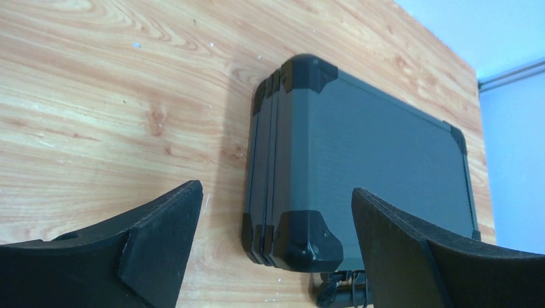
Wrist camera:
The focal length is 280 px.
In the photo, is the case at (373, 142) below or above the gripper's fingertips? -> Above
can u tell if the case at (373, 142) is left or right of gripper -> right
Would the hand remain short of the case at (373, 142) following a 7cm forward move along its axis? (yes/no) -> Yes
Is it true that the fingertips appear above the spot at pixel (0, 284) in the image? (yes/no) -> Yes
